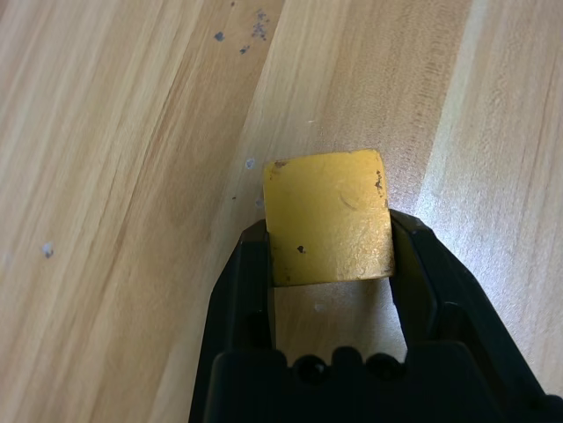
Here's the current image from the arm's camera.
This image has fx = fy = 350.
measured depth of the yellow block @ (331, 220) - 10.9 cm
the surface at (219, 224) z-depth - 15.0 cm
depth of the surface at (27, 340) - 15.4 cm
the surface at (479, 206) range from camera - 13.8 cm
